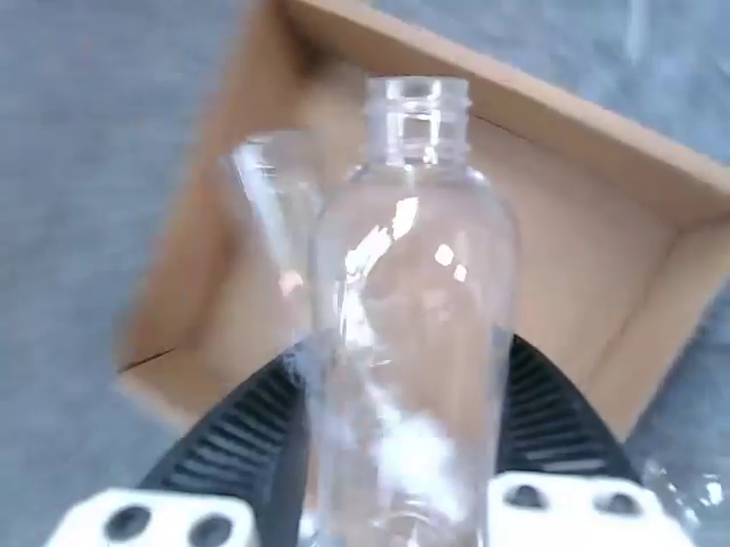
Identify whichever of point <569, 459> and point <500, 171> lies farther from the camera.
point <500, 171>
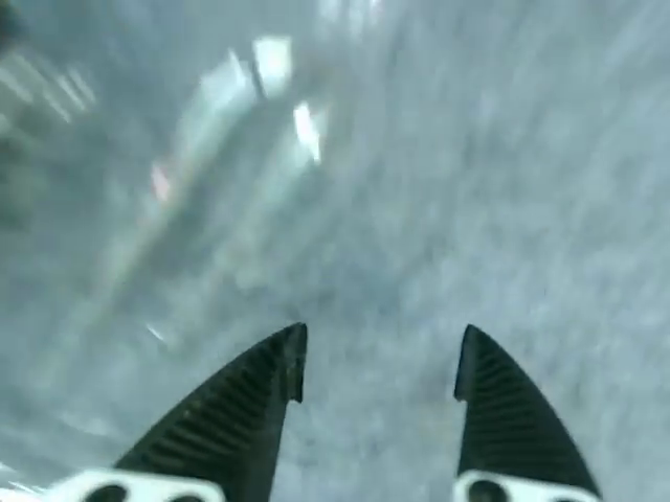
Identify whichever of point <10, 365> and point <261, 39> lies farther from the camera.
point <10, 365>
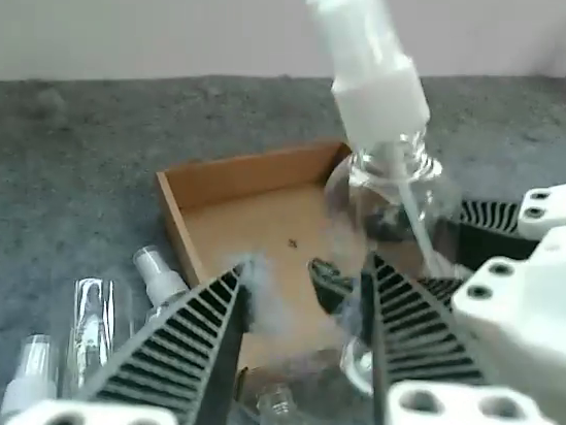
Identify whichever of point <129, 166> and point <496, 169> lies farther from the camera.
point <496, 169>
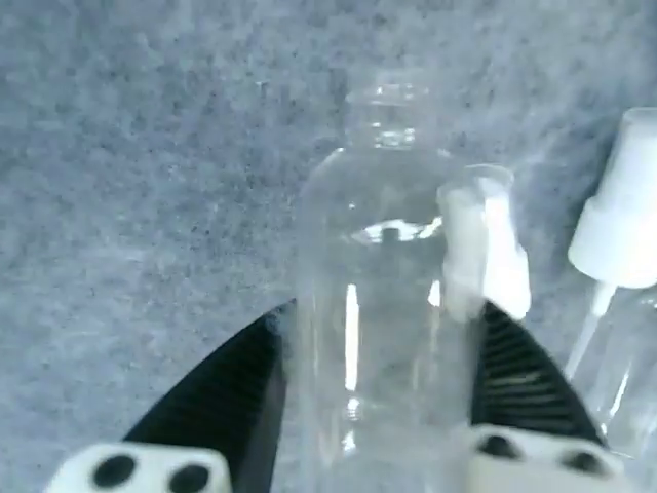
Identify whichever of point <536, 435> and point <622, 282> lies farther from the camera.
point <622, 282>
